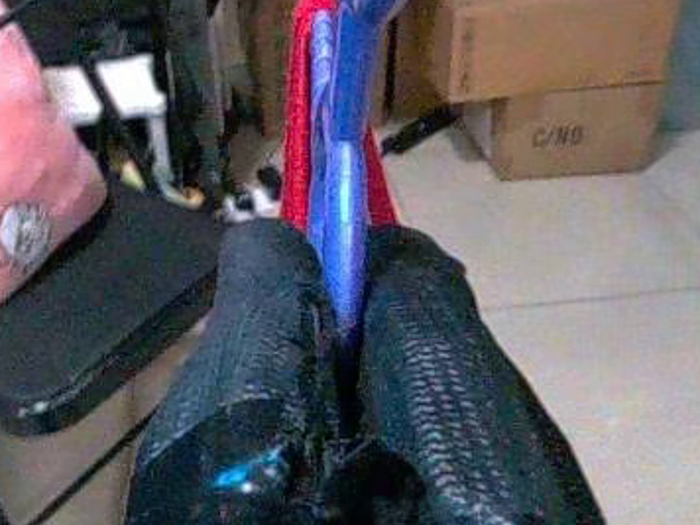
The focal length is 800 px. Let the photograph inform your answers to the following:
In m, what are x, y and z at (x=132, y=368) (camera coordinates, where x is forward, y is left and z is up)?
(0.855, 0.238, -0.115)

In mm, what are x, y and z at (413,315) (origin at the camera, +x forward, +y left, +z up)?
(75, -6, -5)

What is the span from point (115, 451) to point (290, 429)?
1029mm

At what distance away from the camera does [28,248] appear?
879mm

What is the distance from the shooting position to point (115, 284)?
0.911m

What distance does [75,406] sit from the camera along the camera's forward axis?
0.806 metres

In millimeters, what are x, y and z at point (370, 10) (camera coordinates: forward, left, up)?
(73, -2, 24)

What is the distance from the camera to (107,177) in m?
1.085

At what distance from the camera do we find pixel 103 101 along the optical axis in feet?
3.443

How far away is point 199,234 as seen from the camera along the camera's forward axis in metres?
0.978

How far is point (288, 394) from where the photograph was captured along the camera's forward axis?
0.212ft

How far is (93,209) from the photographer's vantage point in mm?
977

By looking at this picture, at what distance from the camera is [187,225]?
0.993 metres

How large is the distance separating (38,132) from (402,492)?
0.891 metres

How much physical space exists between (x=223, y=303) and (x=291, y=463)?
20 mm
